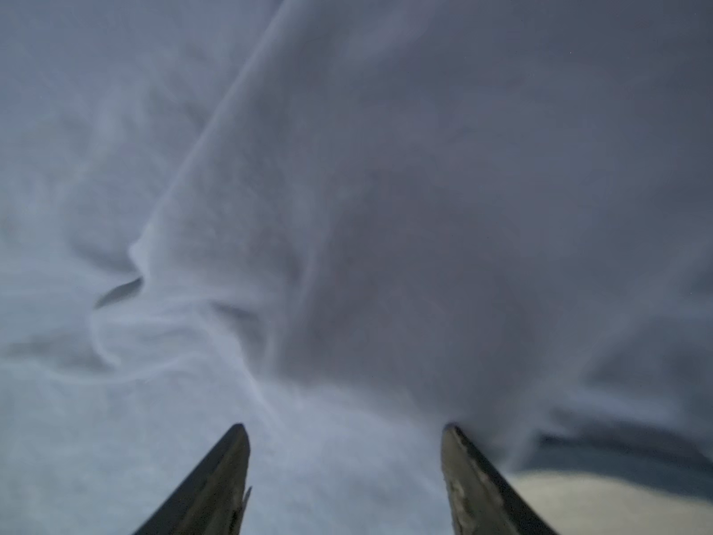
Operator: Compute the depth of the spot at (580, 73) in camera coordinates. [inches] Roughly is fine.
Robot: 3
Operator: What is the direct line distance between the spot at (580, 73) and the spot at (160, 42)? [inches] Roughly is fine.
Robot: 5
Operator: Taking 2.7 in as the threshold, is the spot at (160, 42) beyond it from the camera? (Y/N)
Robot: Y
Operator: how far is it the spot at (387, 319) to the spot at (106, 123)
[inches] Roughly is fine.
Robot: 5
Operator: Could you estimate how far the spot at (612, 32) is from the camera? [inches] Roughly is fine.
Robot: 3
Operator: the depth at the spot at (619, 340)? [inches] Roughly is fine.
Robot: 4
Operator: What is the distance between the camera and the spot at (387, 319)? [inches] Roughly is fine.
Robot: 5
